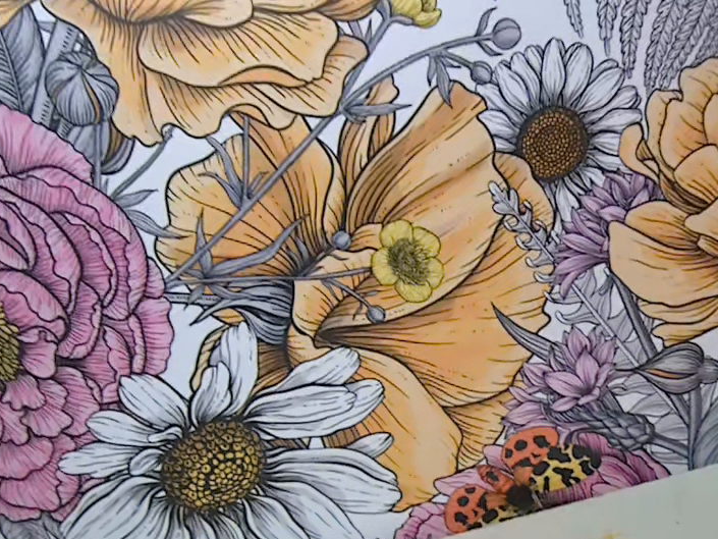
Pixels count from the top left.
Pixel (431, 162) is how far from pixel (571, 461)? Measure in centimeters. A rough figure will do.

Approximately 29 centimeters.

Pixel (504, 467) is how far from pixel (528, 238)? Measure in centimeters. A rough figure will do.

Approximately 20 centimeters.

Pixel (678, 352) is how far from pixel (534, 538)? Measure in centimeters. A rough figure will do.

Approximately 20 centimeters.

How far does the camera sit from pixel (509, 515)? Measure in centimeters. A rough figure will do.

Approximately 63 centimeters.

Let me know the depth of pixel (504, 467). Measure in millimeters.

Approximately 610 millimeters.

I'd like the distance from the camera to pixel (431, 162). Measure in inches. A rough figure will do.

Approximately 21 inches.

